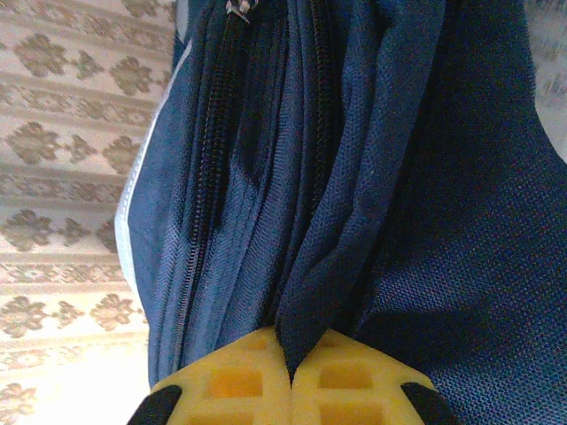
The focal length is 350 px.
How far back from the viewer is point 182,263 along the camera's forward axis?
0.108 m

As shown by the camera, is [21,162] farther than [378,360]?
Yes

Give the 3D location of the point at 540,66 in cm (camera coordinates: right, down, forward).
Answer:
(11.0, -6.3, 14.7)

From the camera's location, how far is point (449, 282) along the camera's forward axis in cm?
9.9

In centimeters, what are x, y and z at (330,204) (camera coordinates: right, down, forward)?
(1.1, -0.2, 8.4)

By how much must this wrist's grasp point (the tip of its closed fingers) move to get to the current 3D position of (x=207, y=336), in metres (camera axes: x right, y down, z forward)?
(-0.026, 0.004, 0.017)

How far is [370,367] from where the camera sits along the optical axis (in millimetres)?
69

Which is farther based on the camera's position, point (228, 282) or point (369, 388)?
point (228, 282)

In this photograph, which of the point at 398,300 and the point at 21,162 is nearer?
the point at 398,300

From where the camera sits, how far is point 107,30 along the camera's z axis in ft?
1.943

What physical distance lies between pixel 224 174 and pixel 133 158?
1.918ft

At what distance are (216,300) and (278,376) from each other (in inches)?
1.77

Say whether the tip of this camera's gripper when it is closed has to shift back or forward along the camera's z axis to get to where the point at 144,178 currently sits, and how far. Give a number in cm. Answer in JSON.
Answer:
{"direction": "forward", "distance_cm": 4.4}

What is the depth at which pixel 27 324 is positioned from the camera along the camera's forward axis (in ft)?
1.833

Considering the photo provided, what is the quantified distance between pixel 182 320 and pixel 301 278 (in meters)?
0.054

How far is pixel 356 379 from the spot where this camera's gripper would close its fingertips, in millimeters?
26

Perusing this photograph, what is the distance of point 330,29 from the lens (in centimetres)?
9.8

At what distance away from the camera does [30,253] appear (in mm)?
556

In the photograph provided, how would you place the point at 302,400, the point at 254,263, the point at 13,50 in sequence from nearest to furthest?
1. the point at 302,400
2. the point at 254,263
3. the point at 13,50

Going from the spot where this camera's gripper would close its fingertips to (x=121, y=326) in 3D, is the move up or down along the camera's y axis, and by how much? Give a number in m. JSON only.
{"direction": "down", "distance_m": 0.171}

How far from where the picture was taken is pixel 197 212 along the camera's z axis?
0.344 ft

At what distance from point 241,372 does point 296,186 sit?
4.6 cm

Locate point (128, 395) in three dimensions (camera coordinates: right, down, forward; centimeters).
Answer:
(-29.1, 33.9, 63.3)

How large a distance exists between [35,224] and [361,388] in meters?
0.646

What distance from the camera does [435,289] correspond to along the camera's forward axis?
9.9 cm

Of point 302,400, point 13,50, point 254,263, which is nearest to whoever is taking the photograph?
point 302,400

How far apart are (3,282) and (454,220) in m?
0.672
